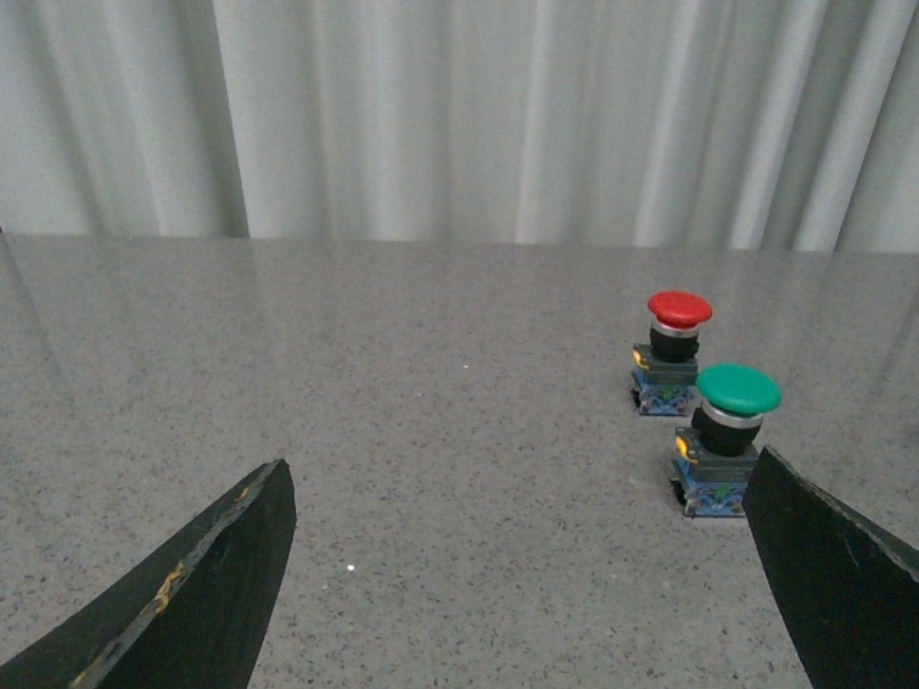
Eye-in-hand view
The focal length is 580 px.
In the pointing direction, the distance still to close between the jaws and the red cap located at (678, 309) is 23.7 centimetres.
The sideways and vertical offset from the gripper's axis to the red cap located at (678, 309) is 12.4 centimetres to the right and 8.5 centimetres down.
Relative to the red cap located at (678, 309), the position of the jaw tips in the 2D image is lower.
